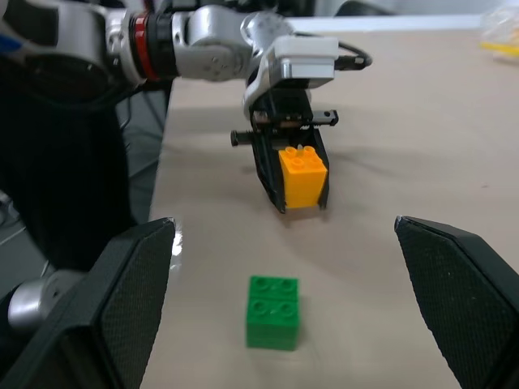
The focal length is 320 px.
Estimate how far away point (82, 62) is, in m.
0.28
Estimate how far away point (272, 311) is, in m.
0.18
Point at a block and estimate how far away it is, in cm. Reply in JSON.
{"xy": [305, 172], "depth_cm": 24.7}
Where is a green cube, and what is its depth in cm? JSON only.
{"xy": [272, 307], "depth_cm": 18.4}
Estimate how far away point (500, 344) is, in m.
0.06
